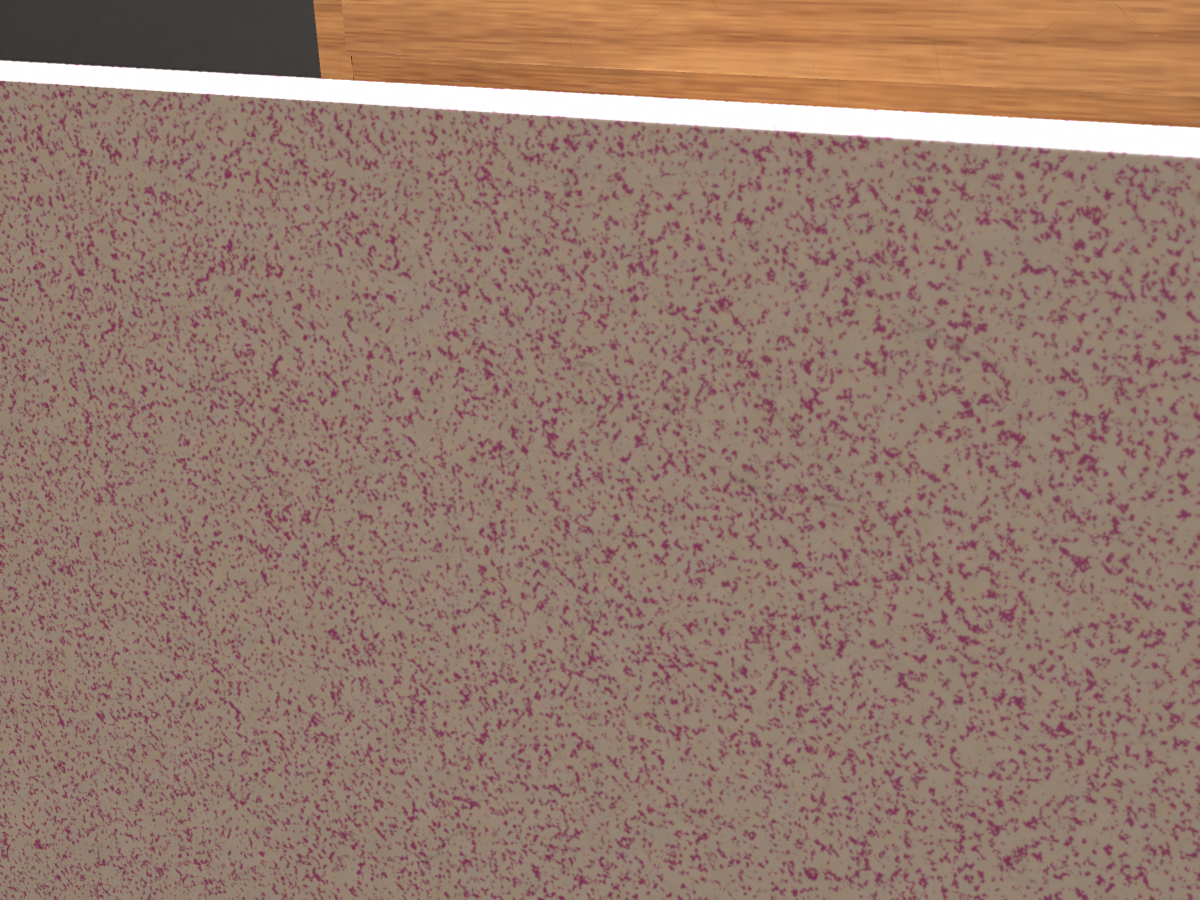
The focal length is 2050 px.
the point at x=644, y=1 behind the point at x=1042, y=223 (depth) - 41.5 cm.
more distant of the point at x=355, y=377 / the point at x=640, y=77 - The point at x=640, y=77.
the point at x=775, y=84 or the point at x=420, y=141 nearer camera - The point at x=420, y=141.
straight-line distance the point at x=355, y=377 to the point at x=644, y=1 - 35.7 cm.
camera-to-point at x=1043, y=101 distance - 65.4 cm.
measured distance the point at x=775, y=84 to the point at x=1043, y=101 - 10.0 cm.
